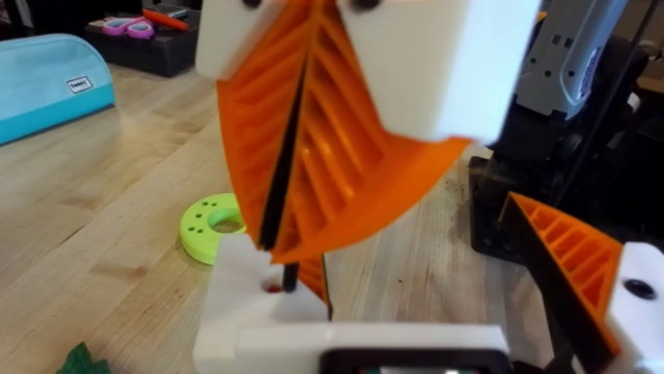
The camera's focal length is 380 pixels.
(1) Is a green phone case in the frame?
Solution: no
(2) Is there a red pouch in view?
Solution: no
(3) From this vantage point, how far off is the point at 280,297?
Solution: Maybe 9.9 centimeters.
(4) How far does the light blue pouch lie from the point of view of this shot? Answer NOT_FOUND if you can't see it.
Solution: It's about 47.8 centimeters away.
